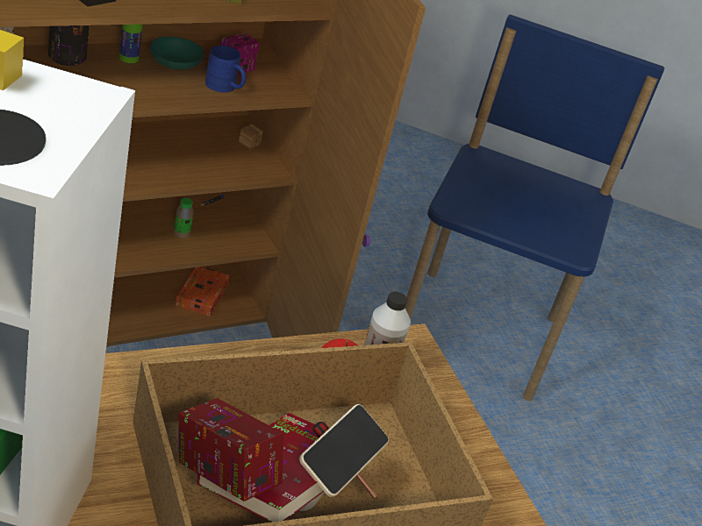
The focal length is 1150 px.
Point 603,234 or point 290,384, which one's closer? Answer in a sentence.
Between point 290,384 and point 603,234, the one more in the foreground is point 290,384.

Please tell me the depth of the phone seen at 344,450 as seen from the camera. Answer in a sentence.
In camera coordinates, the phone seen at 344,450 has a depth of 1.52 m.

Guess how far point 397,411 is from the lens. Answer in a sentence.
Point 397,411 sits 1.72 m from the camera.

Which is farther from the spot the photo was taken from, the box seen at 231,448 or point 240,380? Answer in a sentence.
Ranking the box seen at 231,448 and point 240,380 by depth, the farther comes out as point 240,380.

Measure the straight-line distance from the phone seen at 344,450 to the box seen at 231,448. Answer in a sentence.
As the crow flies, the phone seen at 344,450 to the box seen at 231,448 is 0.18 m.

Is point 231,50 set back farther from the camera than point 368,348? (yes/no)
Yes

